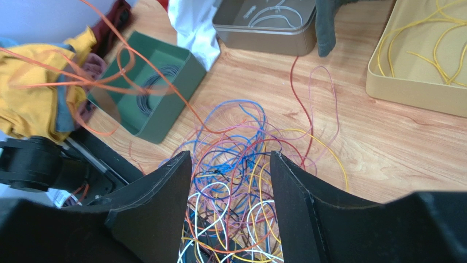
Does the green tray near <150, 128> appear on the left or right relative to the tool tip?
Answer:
Pretty sure it's left.
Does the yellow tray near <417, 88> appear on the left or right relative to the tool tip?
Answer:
Pretty sure it's right.
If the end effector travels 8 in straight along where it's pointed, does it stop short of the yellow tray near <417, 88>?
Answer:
no
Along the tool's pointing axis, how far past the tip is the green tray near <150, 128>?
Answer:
Approximately 0.186 m.
